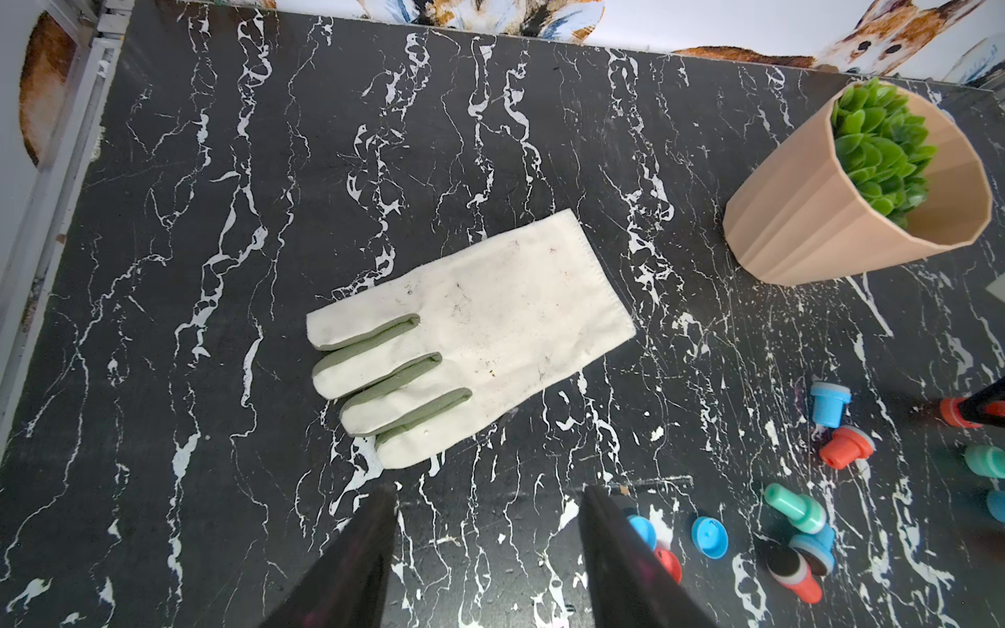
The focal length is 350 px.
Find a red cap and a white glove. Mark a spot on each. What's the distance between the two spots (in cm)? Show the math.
Red cap: at (849, 446), depth ≈ 30.2 cm
White glove: at (462, 336), depth ≈ 28.8 cm
Offset across the image ≈ 34.5 cm
Depth offset = 30.2 − 28.8 = 1.4 cm
Total distance = √(offset across the image² + depth offset²) = √(34.5² + 1.4²) = 34.5 cm
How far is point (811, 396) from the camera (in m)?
0.332
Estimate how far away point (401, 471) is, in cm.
26.3
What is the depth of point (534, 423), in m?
0.287
